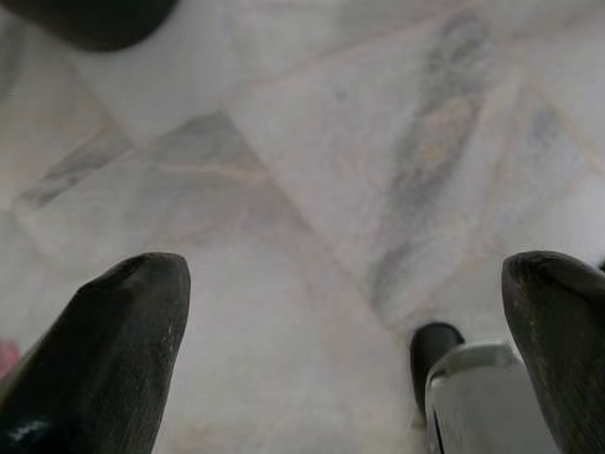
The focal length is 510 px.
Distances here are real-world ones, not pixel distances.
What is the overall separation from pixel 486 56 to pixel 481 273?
271 mm

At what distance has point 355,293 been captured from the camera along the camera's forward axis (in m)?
0.62

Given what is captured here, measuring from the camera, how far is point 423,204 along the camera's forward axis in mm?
620

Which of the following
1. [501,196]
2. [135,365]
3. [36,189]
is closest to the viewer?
[135,365]

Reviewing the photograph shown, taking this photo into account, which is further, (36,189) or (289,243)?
(36,189)

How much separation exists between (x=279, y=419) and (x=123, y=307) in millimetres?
604

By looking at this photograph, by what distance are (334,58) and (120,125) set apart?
0.33m

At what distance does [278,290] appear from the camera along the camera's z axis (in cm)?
64.2

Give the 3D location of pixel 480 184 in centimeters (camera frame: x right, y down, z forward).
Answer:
(21.8, -5.2, 61.1)

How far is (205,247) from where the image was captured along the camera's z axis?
66.5 centimetres

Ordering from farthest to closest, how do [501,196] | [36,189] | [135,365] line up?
[36,189] → [501,196] → [135,365]

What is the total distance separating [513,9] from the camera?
24.67 inches

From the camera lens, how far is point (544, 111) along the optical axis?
0.61 meters

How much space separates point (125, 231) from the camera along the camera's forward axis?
69.9 centimetres

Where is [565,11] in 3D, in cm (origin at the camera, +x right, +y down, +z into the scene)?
(32.6, -26.6, 61.7)

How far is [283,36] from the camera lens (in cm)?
67.0

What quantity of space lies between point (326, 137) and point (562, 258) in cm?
57.4

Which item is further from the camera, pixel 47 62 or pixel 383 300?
pixel 47 62

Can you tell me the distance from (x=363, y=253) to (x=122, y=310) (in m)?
0.57

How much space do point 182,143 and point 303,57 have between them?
19.9cm

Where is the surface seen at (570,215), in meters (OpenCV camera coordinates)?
(0.320, -0.014, 0.593)

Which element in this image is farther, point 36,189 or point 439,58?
point 36,189

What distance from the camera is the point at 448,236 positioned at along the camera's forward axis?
61.1cm
